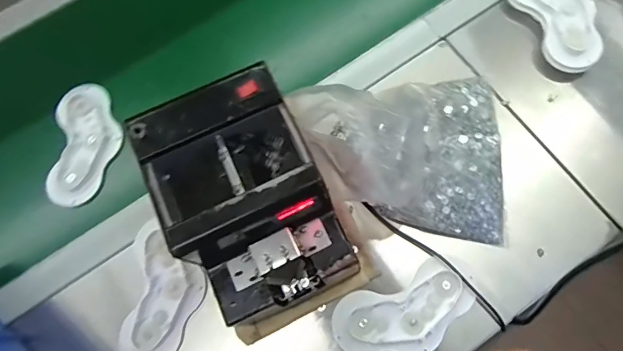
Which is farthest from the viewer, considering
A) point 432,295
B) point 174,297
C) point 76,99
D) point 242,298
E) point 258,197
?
point 76,99

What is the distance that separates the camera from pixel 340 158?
48.2cm

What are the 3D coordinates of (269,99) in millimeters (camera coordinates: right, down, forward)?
(-32, -61, 353)

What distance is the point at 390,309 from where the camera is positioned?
0.427 meters

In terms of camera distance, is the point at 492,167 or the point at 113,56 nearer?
the point at 492,167

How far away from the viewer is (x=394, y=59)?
1.728 feet

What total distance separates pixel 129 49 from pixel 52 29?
97mm

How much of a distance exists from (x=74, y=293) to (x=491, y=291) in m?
0.569

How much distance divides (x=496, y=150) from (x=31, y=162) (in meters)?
0.586

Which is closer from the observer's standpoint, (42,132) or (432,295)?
(432,295)

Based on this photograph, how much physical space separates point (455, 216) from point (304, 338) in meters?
0.422

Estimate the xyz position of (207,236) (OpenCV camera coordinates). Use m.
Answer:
(-0.076, 0.046, 0.331)

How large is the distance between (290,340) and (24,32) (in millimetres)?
597

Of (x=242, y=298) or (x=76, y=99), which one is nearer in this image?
(x=242, y=298)

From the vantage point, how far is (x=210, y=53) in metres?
0.651

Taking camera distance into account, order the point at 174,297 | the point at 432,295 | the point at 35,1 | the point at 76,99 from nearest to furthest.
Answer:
1. the point at 432,295
2. the point at 174,297
3. the point at 76,99
4. the point at 35,1

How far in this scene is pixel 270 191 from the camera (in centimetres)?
33.1

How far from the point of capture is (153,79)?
1.986ft

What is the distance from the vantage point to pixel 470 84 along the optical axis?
47.5 centimetres

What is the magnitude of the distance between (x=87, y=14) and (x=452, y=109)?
0.524 meters

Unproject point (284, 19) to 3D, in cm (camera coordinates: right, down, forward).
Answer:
(-3.9, -24.8, 69.2)

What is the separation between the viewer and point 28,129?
0.582 metres

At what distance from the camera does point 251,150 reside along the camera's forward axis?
437mm
